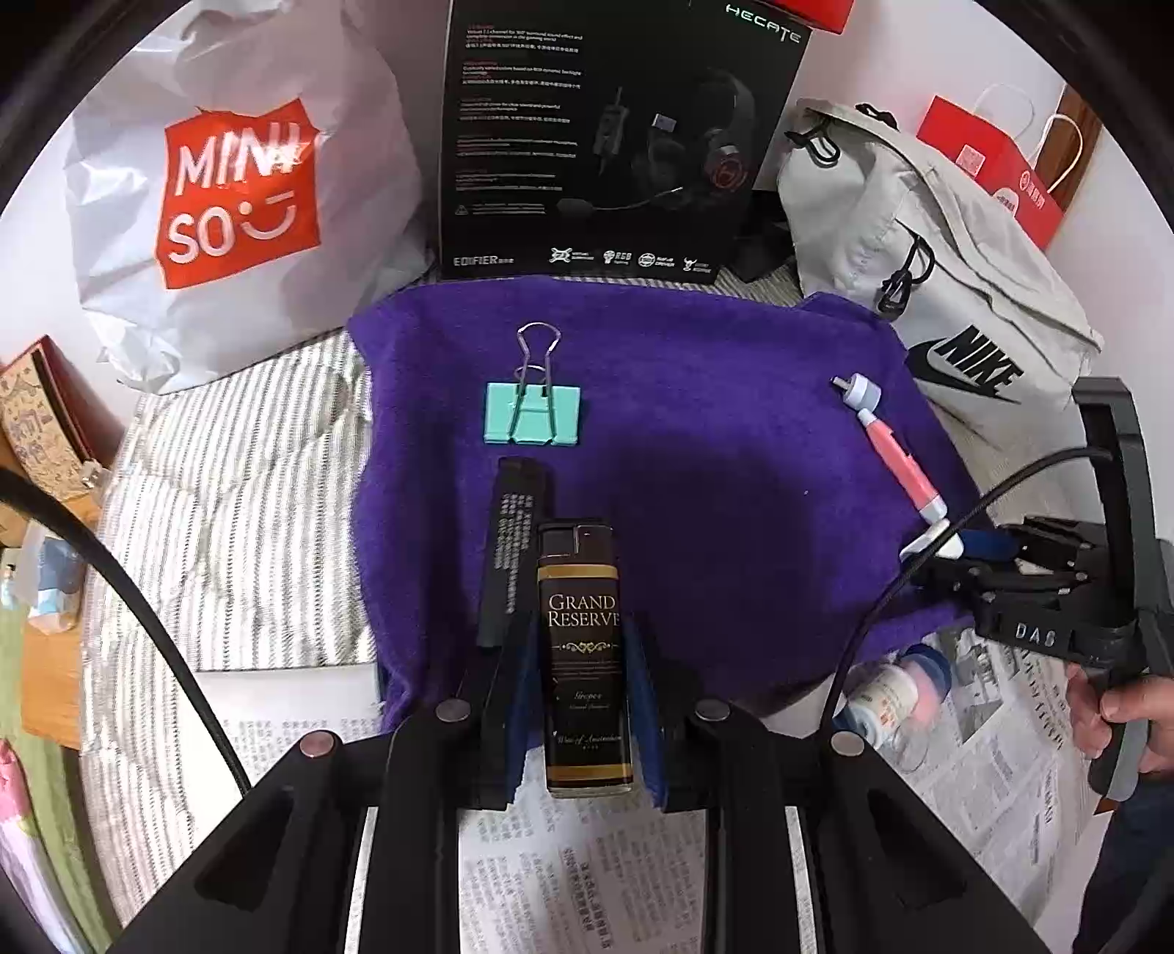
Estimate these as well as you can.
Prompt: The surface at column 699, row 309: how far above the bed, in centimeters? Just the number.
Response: 3.2

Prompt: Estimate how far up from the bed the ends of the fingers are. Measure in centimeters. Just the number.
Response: 4.2

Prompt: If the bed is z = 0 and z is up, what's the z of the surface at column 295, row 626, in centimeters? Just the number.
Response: 0.0

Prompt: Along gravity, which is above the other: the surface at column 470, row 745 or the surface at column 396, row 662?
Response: surface at column 470, row 745

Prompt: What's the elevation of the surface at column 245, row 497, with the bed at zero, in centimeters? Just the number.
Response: 0.0

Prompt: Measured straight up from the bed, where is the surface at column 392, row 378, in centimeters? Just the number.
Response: 3.5

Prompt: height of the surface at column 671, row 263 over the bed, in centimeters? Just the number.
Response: 1.7

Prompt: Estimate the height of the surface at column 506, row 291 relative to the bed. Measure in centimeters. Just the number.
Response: 3.7

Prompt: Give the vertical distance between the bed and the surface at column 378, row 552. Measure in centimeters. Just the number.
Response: 3.7

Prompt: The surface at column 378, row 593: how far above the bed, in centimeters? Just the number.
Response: 3.8

